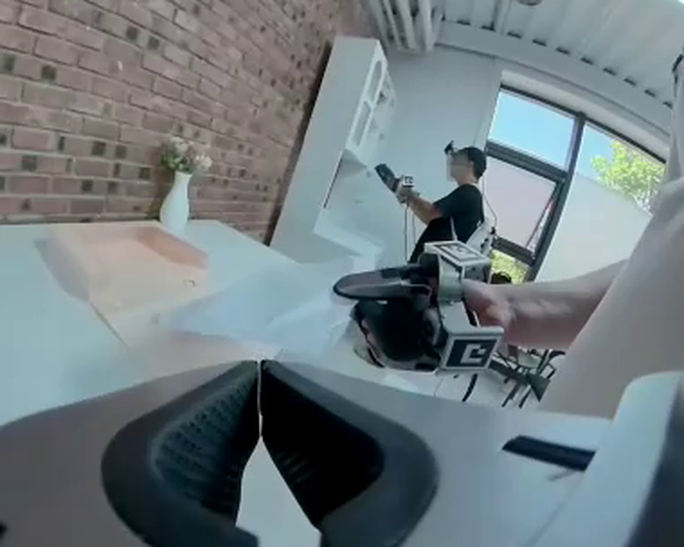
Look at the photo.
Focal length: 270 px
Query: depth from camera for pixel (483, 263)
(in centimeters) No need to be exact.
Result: 35cm
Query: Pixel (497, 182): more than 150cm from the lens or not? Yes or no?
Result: yes
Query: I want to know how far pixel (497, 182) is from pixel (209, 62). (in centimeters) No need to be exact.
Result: 349cm
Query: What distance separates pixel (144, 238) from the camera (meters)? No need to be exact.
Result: 0.65m
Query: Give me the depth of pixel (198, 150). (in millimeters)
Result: 780mm
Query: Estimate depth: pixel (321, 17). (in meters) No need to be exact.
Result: 1.23m
